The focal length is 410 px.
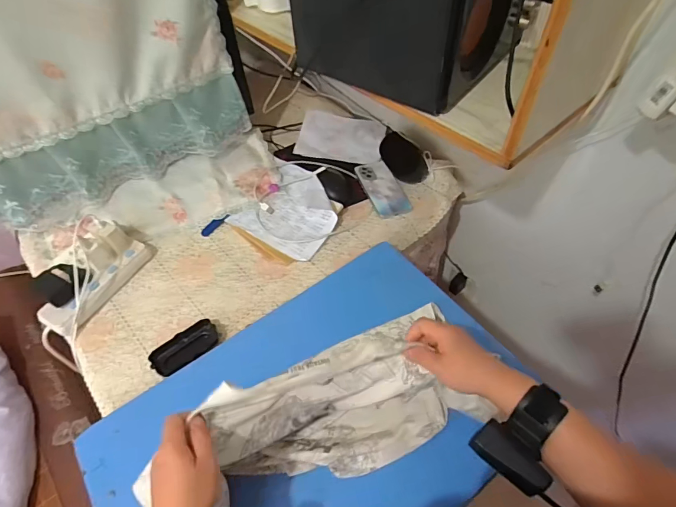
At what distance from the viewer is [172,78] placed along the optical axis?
781 millimetres

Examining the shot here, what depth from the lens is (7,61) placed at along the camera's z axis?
0.65m

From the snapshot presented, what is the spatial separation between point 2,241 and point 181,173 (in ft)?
2.21

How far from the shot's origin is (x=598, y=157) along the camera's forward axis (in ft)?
2.26

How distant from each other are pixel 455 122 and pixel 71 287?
68.5cm

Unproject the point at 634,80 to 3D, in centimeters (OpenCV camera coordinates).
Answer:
(42.8, -24.9, 58.5)

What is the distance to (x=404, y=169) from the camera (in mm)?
924

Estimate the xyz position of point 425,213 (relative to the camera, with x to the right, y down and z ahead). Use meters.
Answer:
(0.189, -0.086, 0.878)

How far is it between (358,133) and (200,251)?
1.613ft

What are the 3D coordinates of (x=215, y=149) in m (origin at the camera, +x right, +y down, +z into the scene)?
(-0.273, -0.232, 0.908)

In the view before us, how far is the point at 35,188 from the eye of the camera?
0.77 metres

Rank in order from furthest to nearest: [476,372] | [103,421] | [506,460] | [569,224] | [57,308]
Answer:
[569,224] → [57,308] → [103,421] → [476,372] → [506,460]

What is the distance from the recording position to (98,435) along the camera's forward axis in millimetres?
588

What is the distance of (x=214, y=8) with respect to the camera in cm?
74.2

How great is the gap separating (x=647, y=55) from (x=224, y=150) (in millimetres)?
778

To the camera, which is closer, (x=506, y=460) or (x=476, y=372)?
(x=506, y=460)

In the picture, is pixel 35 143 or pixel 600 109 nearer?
pixel 600 109

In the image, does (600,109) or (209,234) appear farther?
(209,234)

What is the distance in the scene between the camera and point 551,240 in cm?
83.5

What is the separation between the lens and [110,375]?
2.193ft

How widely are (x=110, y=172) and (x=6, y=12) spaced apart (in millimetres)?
310

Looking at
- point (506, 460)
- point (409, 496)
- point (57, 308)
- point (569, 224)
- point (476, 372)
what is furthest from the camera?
point (569, 224)

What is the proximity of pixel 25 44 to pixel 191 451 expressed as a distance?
26.90 inches
